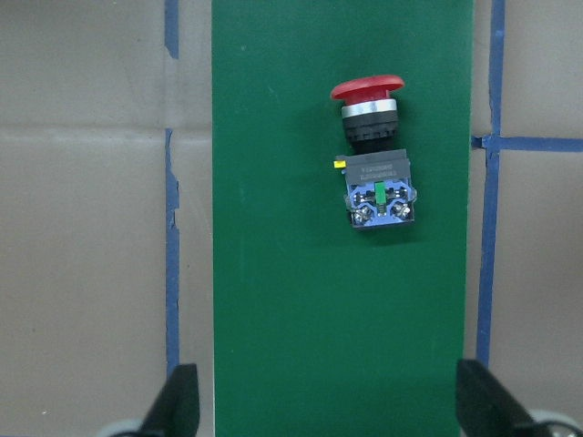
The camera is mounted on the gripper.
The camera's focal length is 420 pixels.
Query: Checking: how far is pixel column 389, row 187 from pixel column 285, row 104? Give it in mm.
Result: around 77 millimetres
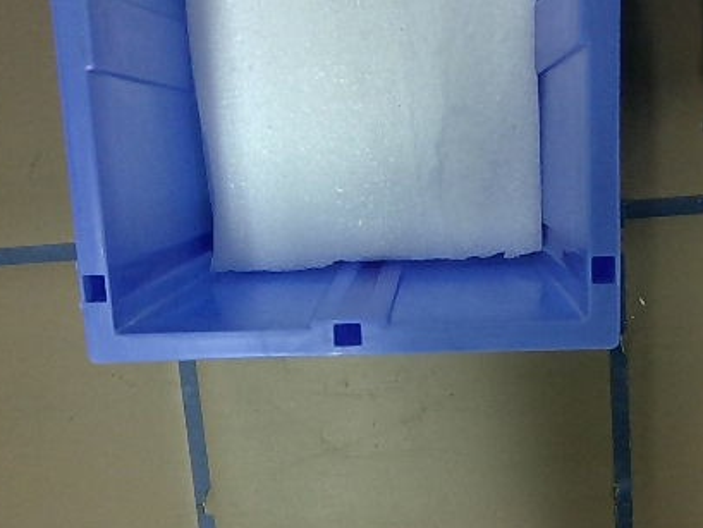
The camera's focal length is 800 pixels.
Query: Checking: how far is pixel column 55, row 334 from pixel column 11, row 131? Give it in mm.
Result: around 114 millimetres
